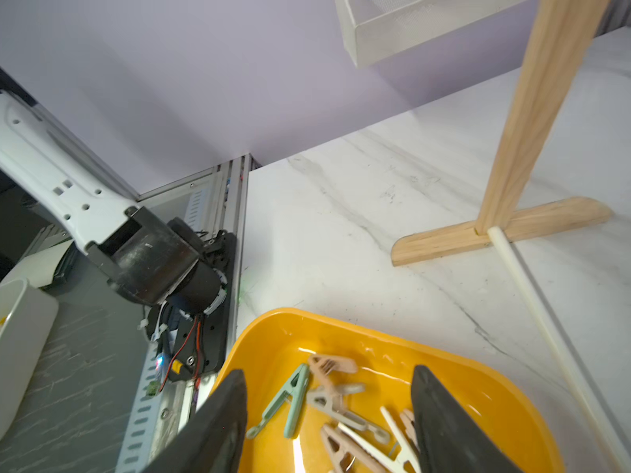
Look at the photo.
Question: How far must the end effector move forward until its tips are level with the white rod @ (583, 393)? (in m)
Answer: Roughly 0.067 meters.

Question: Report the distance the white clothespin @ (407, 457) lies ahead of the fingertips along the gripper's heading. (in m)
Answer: Roughly 0.050 meters.

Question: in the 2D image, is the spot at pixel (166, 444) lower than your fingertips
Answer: Yes.

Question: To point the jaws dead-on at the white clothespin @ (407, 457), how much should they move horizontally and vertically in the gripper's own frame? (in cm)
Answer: Right by 6.3 centimeters / down by 15.4 centimeters.

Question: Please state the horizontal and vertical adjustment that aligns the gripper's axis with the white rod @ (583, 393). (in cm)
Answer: Right by 19.4 centimeters / down by 10.4 centimeters.

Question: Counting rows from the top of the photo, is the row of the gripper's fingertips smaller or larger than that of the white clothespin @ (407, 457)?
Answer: Smaller.

